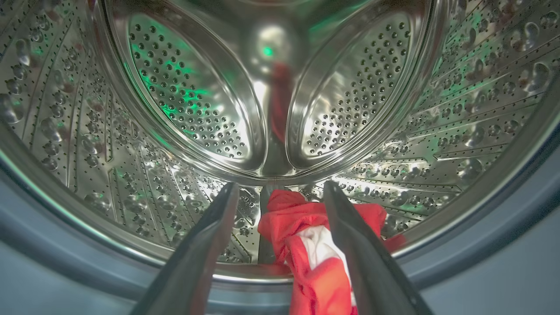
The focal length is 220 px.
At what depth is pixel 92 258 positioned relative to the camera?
0.145m

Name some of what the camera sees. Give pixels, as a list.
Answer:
- steel drum [188,100]

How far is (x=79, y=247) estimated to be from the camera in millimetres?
143

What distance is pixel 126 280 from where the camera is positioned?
14.9cm

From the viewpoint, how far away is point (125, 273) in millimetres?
153

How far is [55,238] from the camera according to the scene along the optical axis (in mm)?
133

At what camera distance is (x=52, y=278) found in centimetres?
11.8

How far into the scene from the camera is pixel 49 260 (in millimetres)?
122
